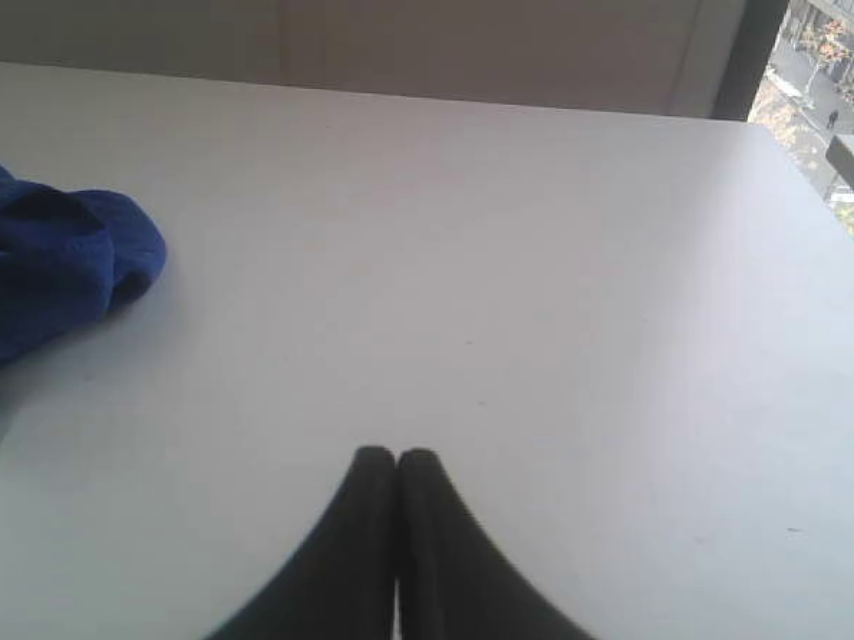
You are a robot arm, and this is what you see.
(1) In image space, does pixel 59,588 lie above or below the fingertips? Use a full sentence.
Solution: In the 2D image, pixel 59,588 is below the fingertips.
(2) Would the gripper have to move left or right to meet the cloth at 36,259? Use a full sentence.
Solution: The side of the gripper that the cloth at 36,259 is on is the left.
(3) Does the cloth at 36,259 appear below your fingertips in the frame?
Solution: No.
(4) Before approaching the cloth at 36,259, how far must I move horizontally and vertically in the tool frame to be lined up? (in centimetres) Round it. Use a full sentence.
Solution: The in-plane displacement from the gripper axis to the cloth at 36,259 amounts to 17 centimetres to the left and 2 centimetres down.
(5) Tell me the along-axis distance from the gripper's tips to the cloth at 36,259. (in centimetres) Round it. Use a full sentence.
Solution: Depth-wise, along the approach, the cloth at 36,259 lies in front of the fingers by 23 centimetres.
